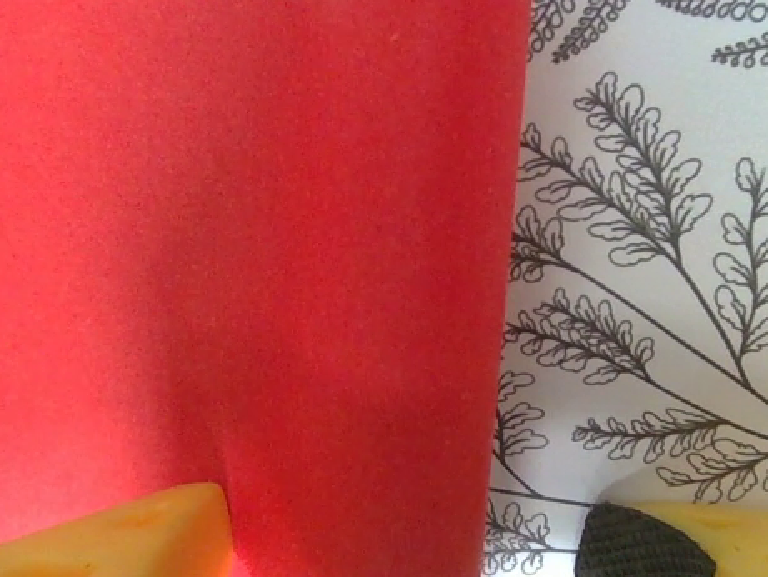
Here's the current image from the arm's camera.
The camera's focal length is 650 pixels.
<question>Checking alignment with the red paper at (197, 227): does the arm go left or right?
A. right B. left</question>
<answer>B</answer>
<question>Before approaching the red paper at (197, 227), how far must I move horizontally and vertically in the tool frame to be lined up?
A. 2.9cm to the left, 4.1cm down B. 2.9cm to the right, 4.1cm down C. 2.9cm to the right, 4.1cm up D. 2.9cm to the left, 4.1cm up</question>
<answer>D</answer>
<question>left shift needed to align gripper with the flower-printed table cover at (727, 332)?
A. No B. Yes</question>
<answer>A</answer>
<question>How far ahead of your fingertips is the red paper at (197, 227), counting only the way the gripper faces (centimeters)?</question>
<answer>0.6cm</answer>
